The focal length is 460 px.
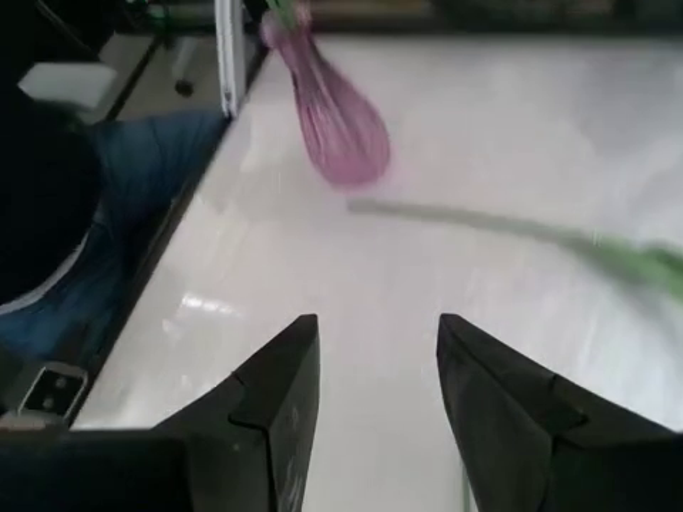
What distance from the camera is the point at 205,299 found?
1.328 feet

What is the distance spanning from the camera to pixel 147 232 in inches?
35.46

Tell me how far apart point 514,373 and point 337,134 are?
0.303 meters

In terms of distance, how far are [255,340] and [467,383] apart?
304 mm

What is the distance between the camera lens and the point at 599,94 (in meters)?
0.355

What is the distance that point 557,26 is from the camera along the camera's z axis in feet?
1.241

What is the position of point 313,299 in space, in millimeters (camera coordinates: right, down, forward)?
(-22, 35, 367)

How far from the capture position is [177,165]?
89.5 cm

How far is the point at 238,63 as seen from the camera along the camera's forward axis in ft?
1.602

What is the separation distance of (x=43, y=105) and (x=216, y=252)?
578 mm

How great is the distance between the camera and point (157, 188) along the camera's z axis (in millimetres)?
888

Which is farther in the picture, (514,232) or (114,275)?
(114,275)

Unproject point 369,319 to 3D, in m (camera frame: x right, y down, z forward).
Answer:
(0.020, 0.047, 0.343)

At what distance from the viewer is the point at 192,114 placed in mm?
907

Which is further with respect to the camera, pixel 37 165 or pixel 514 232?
pixel 37 165

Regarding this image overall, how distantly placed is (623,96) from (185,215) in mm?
395

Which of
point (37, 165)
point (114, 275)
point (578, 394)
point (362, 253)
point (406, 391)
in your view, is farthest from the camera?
point (114, 275)

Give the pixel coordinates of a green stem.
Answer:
(615, 259)
